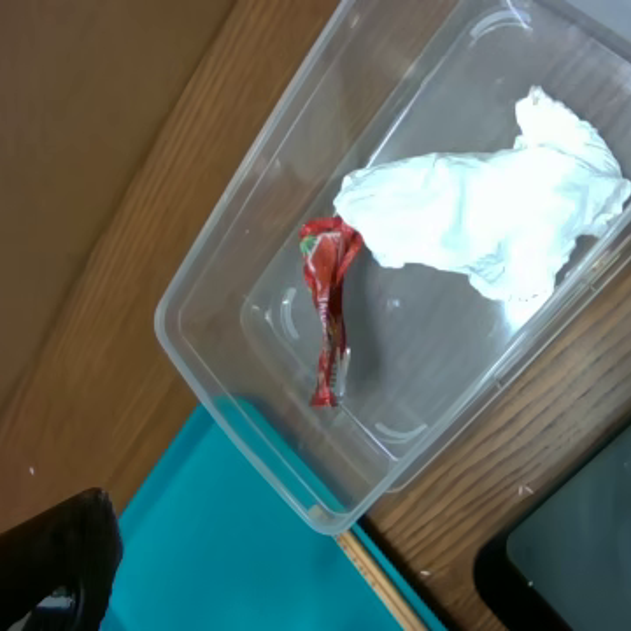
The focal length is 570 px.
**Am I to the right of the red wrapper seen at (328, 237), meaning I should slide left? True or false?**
True.

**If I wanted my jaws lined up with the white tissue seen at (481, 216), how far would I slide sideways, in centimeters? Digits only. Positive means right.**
5.4

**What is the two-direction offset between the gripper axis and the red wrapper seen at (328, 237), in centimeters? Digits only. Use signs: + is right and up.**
[-4.3, -4.6]

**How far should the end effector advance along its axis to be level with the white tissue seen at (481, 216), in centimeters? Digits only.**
25.9

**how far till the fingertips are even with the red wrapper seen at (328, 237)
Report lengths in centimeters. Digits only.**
31.2

